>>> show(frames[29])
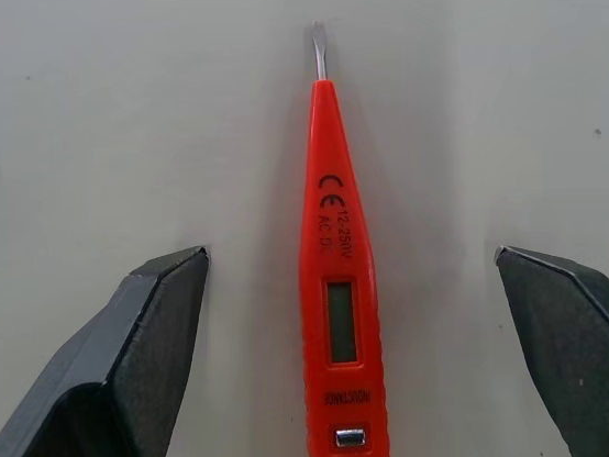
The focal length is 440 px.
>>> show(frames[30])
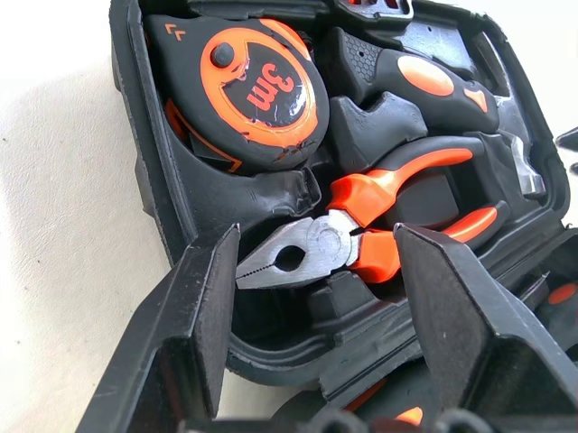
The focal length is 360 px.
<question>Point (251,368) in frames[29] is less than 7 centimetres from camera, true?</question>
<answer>No.</answer>
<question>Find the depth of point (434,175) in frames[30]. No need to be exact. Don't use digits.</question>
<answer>Sixteen centimetres.</answer>
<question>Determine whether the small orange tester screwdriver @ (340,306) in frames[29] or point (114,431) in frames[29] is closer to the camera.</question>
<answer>Point (114,431) in frames[29].</answer>
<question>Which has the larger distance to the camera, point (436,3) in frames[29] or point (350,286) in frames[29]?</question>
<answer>Point (436,3) in frames[29].</answer>
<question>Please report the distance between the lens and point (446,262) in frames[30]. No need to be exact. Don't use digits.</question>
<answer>Seven centimetres.</answer>
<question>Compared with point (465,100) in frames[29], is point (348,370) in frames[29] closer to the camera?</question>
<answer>Yes.</answer>
